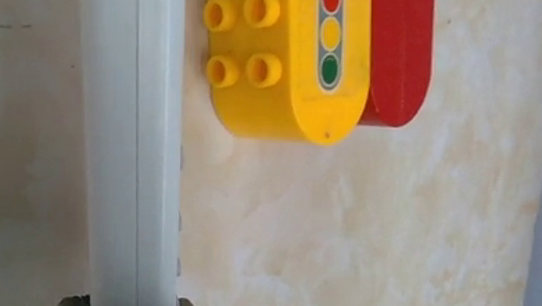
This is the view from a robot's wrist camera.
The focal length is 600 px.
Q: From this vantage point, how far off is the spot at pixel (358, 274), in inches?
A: roughly 10.6 in
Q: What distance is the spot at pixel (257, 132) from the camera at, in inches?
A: roughly 7.6 in
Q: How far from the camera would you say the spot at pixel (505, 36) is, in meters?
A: roughly 0.352 m
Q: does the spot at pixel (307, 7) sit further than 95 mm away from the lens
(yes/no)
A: yes
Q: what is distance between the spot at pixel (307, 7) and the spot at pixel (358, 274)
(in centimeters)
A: roughly 13.5 cm
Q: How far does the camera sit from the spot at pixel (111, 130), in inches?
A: roughly 3.9 in
